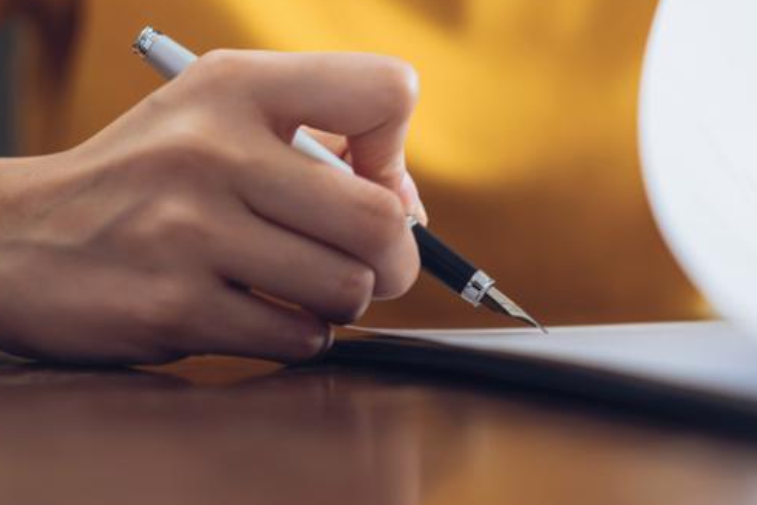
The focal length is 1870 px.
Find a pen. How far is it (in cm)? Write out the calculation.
Location: (306, 144)
Endpoints: (142, 33), (544, 329)
Size in the image = sqrt((544 - 142)**2 + (329 - 33)**2) = 499 px
Actual size ~ 13.5 cm
Depth = focal length * actual size / size in the image = 1870 * 13.5 / 499 = 50.6 cm
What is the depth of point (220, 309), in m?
0.496
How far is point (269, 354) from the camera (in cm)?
49.9
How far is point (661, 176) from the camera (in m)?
0.406
